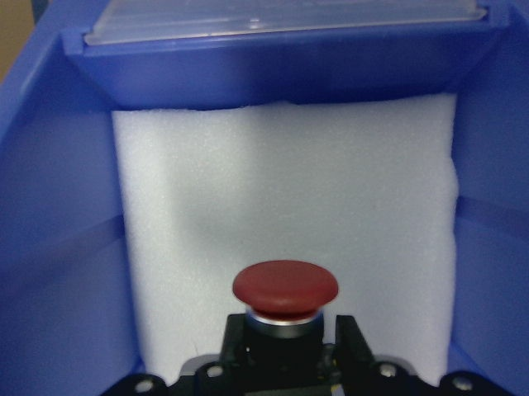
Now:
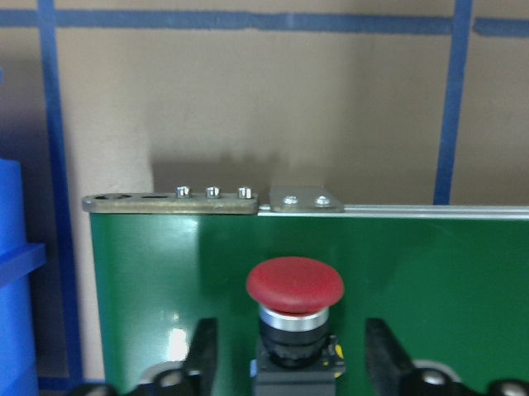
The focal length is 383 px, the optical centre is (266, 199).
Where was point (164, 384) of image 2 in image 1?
on the gripper
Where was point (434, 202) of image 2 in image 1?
out of view
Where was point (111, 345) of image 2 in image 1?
out of view
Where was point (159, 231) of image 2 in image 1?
out of view
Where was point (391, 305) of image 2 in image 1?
out of view
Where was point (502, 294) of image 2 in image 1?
out of view
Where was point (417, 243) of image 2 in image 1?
out of view
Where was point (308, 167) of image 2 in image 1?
out of view
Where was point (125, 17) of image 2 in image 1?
out of view
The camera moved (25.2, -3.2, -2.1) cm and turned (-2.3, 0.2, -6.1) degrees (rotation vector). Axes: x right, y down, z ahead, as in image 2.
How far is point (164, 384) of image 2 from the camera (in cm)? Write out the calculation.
Match in image 1: it moves with the camera, so can't triangulate
Estimated depth ~ 10.6 cm
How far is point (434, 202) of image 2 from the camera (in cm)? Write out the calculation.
Match in image 1: out of view, so can't triangulate
Estimated depth ~ 24.0 cm
